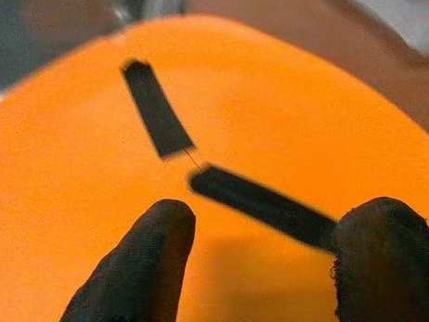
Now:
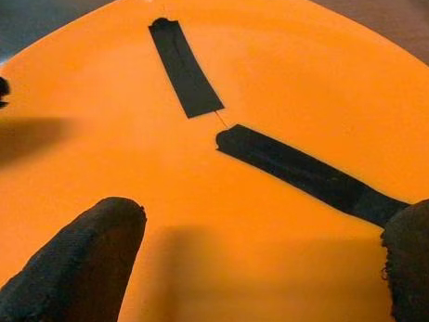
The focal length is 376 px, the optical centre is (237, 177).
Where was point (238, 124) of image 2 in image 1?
[208, 163]
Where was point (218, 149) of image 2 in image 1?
[191, 191]
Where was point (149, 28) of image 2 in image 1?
[122, 70]
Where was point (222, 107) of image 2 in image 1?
[192, 146]
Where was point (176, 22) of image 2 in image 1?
[148, 64]
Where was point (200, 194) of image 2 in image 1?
hidden
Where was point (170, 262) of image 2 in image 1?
hidden
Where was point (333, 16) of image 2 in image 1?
[295, 56]
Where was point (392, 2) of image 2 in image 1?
[353, 34]
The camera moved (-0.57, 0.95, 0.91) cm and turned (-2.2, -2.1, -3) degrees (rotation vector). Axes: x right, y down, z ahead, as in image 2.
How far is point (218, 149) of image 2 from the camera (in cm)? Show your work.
Match in image 1: (191, 191)
Lens distortion: small
With the camera's turn undone = (191, 191) rotated by (2.2, 2.1, 3) degrees = (205, 174)
Parallax in y = 174 - 149 = 25 px
Pixels from centre = 174 - 177 = -3 px
Depth = (focal length · move down - pixels from centre · move ahead) / parallax = (376 · 0.95 - (-3) · 0.91) / 25 = (357.2 - (-2.73)) / 25 = 359.93 / 25 = 14.4 cm
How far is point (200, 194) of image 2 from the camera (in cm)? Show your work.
Match in image 1: hidden, so can't triangulate
Depth by eye ≈ 12.8 cm
